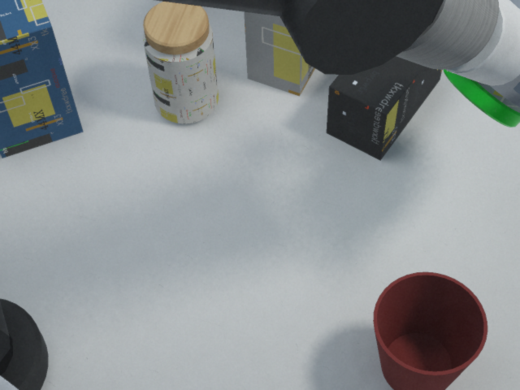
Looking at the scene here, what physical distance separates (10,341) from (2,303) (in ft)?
0.141

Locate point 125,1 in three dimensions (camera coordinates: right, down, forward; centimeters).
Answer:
(-15.5, -22.4, 106.6)

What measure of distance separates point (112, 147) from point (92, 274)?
0.148 m

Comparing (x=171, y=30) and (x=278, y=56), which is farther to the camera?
(x=278, y=56)

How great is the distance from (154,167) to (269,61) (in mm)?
162

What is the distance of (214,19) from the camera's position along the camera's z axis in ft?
3.434

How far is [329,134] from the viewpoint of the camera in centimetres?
95.0

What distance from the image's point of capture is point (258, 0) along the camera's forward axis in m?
0.490

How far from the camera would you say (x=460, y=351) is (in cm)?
78.4

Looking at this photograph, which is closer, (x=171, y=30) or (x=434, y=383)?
(x=434, y=383)

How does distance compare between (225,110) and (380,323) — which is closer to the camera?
(380,323)

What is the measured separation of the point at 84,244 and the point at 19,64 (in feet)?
0.590

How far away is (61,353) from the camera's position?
2.701 feet

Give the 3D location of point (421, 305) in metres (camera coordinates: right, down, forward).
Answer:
(0.138, 0.095, 0.792)

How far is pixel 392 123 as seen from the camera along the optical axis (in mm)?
901

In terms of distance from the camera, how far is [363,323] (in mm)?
832

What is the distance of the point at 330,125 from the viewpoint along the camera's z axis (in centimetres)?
93.7
